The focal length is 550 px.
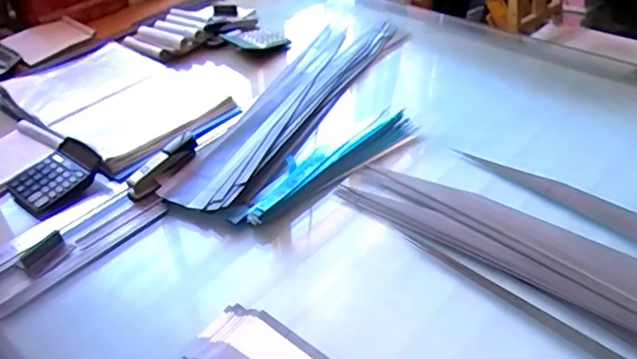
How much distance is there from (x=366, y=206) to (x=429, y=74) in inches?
18.81

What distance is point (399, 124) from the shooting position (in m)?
1.109

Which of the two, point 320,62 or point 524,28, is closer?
point 320,62

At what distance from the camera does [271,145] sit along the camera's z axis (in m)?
1.056

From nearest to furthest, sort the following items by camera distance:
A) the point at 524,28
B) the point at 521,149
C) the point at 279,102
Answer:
the point at 521,149 → the point at 279,102 → the point at 524,28

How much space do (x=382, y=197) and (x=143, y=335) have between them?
43.1 centimetres

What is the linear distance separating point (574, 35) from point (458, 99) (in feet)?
5.385

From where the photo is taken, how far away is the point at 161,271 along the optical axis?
33.88 inches

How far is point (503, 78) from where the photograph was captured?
51.49 inches

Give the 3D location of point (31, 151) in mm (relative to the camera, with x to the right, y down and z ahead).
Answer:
(-559, -55, 1078)

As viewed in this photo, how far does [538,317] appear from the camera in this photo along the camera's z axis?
75.1 cm

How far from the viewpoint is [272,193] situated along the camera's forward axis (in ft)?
3.065

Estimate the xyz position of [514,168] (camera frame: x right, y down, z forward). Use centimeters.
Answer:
(37.1, -2.1, 104.6)

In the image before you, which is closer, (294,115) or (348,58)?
(294,115)

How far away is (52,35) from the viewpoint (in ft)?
5.338

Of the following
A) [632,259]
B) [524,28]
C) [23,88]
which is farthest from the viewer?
[524,28]

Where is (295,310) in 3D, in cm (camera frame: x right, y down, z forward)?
(-3.3, 18.7, 79.0)

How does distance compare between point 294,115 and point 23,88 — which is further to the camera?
point 23,88

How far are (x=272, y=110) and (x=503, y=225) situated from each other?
20.96 inches

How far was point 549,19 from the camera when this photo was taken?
259.0 cm

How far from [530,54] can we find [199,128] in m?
0.924

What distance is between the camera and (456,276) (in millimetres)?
805

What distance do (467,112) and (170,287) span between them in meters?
0.682
